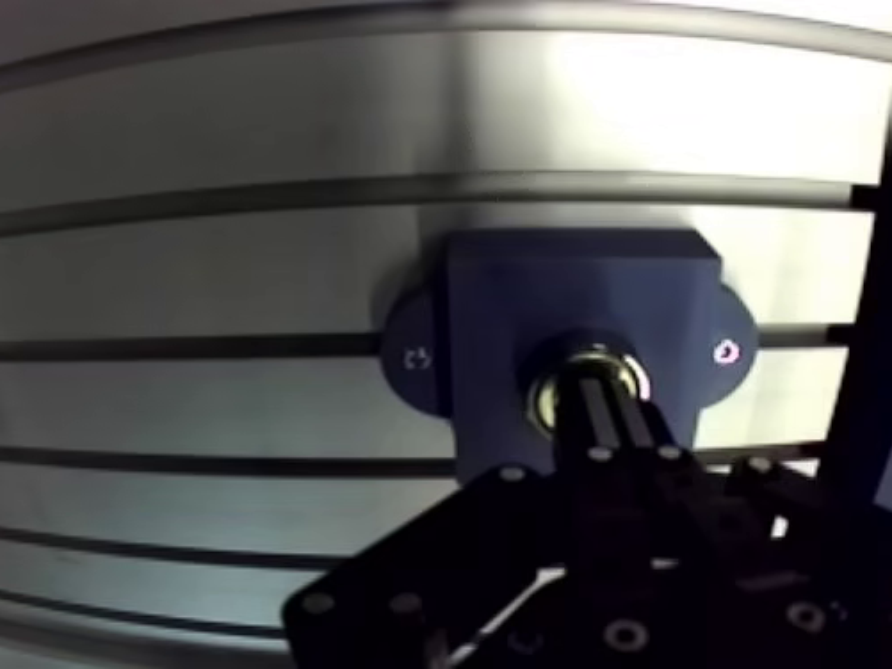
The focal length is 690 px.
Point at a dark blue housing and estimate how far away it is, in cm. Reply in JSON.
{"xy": [572, 303], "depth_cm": 18.3}
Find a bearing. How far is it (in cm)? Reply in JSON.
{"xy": [538, 401], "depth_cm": 18.6}
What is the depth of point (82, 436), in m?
0.234
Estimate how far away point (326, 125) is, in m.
0.182
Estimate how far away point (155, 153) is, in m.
0.184
